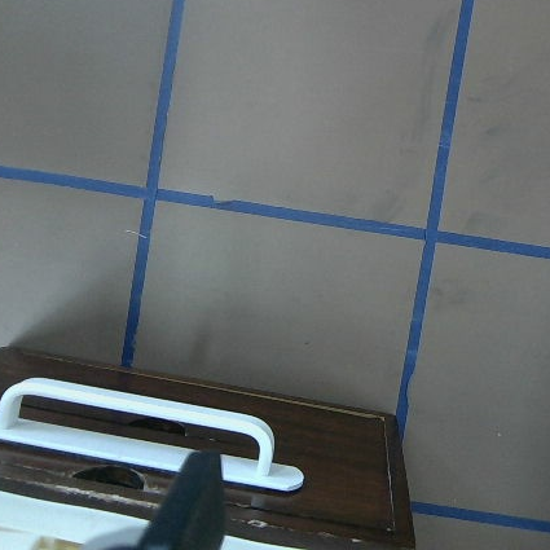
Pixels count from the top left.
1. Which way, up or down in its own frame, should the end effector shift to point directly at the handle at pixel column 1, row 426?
Down.
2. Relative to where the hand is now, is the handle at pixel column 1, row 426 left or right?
Left.
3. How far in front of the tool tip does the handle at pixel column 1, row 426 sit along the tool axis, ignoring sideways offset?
7.6 in.
